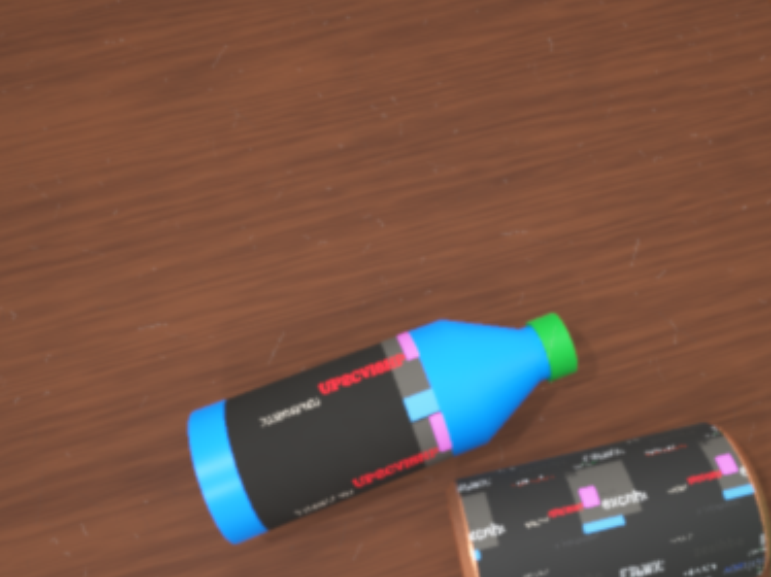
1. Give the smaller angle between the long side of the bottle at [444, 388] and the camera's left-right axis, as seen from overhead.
19°.
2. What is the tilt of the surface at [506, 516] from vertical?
71°.
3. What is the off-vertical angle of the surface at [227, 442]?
83°.
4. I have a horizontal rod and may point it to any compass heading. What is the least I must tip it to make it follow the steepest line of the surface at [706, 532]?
22°.
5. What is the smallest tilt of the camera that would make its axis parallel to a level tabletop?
66°.
